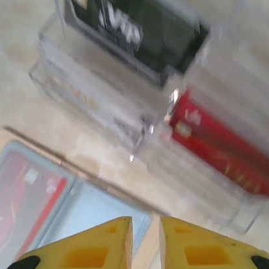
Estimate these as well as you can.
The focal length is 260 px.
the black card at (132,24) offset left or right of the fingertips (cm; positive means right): -0.8
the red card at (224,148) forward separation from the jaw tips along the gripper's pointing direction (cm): 7.1
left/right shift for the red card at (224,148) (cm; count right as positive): 4.9
